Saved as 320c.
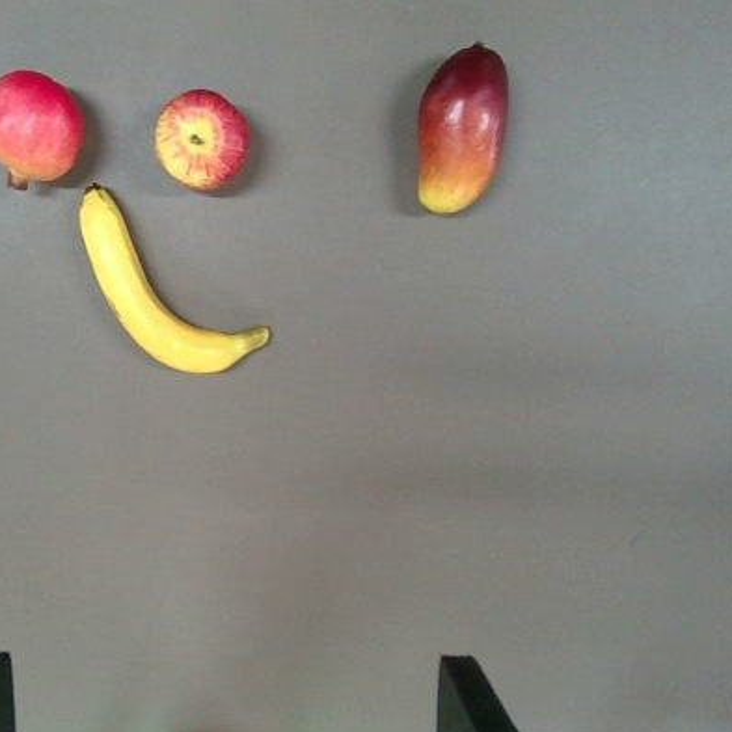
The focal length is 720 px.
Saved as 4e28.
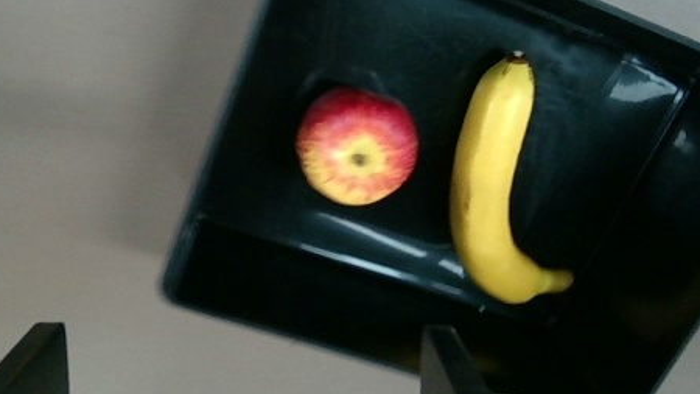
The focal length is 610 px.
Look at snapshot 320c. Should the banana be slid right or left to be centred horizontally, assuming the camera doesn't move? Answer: right
